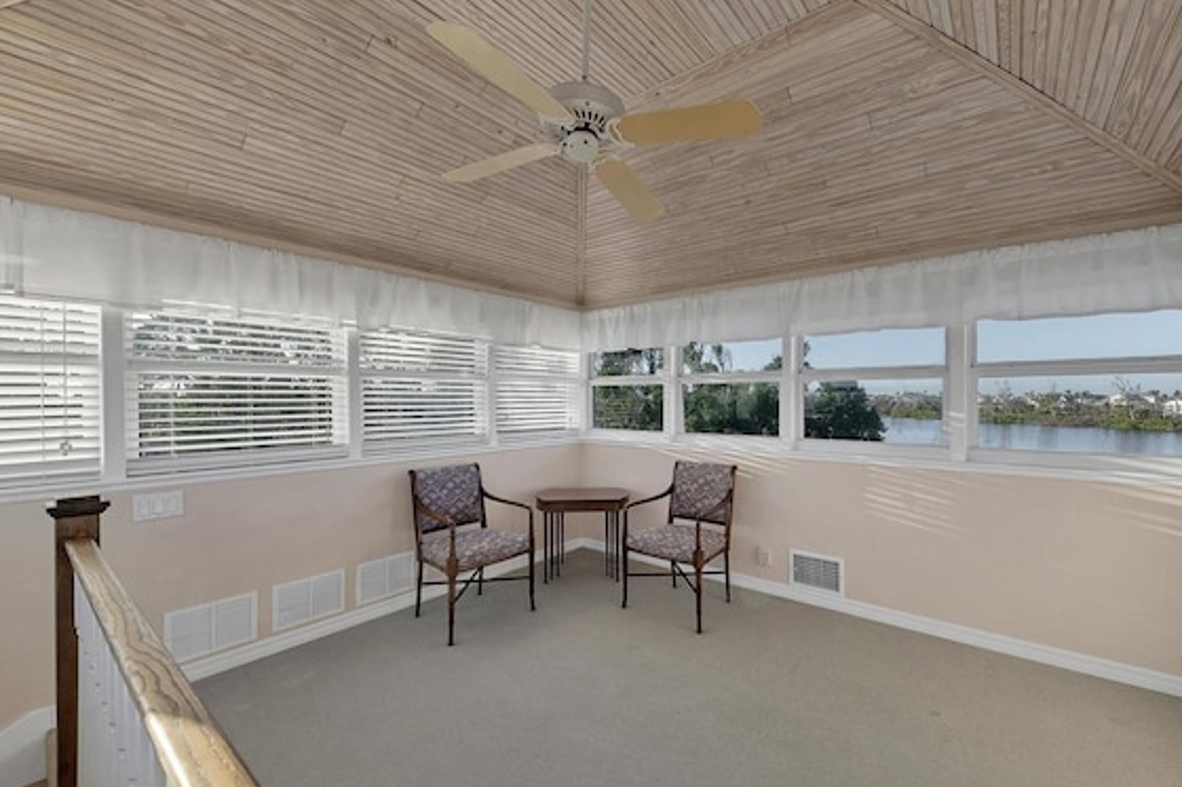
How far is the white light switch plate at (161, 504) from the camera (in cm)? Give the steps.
Edge pixels: (132, 509), (184, 502)
True span ≈ 25.7 cm
Span in the image = √((184 − 132)² + (509 − 502)²) = 52 px
Focal length ≈ 550 px
Distance = focal length × true span / span in the image = 550 × 25.7 / 52 = 271.8 cm
